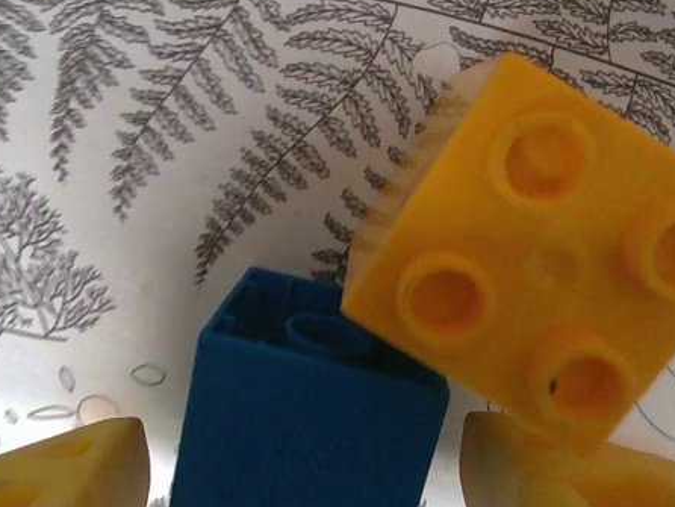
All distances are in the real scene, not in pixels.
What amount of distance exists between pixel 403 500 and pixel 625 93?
0.069 metres

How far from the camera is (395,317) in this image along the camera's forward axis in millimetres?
62

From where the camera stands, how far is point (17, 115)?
9.9 cm

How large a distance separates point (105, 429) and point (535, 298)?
61mm

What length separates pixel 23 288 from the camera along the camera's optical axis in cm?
10.7

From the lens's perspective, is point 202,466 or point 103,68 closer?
point 202,466

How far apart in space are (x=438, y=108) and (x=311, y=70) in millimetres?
22

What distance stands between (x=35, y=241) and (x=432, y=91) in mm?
75

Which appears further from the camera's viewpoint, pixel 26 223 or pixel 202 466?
pixel 26 223

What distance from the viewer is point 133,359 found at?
10.9 cm

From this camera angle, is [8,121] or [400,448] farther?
[8,121]

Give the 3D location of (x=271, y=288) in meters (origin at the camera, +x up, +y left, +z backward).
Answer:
(-0.006, 0.011, -0.095)

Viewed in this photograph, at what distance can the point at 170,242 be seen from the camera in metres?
0.103

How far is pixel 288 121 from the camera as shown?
0.317 ft

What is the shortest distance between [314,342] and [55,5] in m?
0.071

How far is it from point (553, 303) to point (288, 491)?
0.131ft

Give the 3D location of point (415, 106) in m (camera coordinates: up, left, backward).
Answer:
(0.024, -0.012, -0.095)

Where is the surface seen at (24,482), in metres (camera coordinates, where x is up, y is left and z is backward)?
(-0.028, 0.038, -0.070)

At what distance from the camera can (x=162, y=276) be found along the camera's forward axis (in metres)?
0.104

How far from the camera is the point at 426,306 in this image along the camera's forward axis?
61mm

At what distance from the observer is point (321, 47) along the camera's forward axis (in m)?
0.094
